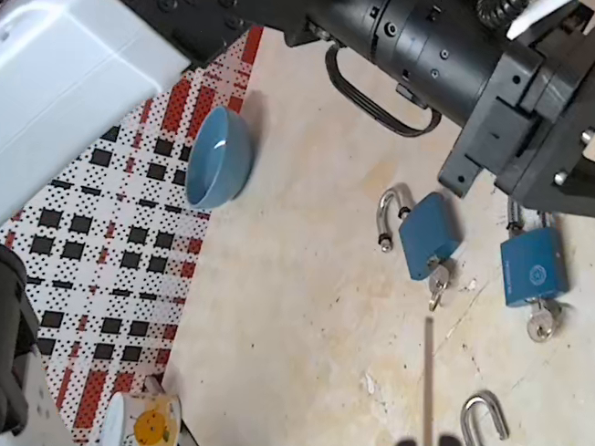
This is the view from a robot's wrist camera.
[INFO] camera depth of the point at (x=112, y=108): 26 cm.
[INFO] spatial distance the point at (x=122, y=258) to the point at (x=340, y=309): 43 cm.
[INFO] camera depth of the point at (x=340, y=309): 51 cm.
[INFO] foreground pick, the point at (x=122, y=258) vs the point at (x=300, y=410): The point at (x=300, y=410).
